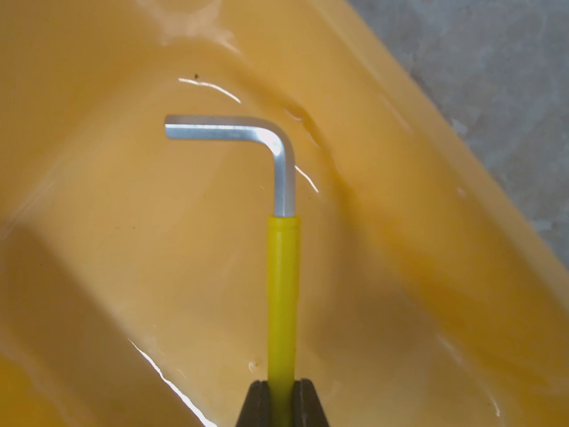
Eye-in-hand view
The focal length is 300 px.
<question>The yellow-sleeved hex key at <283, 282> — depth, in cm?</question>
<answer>approximately 8.3 centimeters</answer>
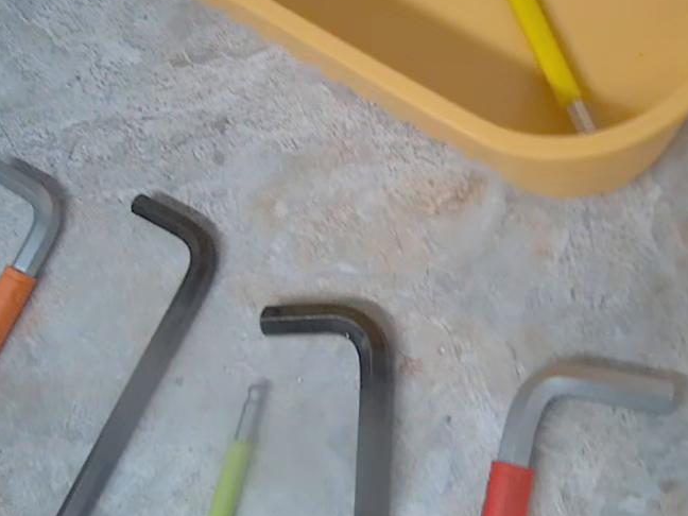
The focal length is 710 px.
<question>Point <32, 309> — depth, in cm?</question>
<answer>approximately 31.7 centimeters</answer>
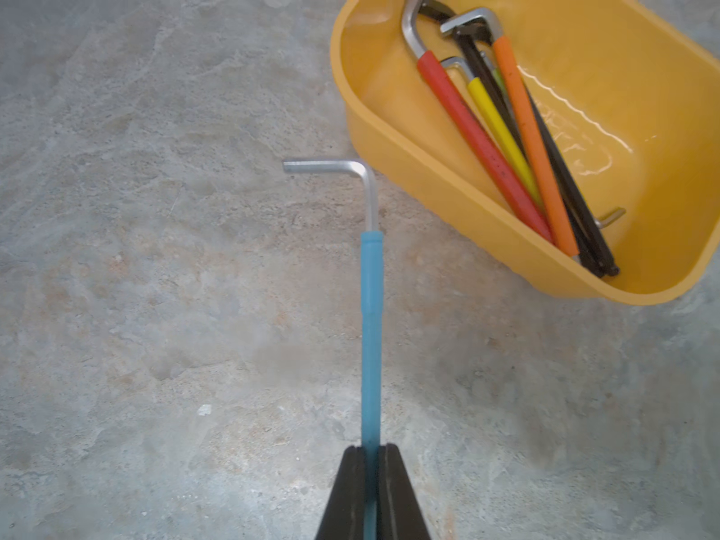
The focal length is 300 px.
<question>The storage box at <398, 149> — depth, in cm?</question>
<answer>approximately 17.6 centimeters</answer>
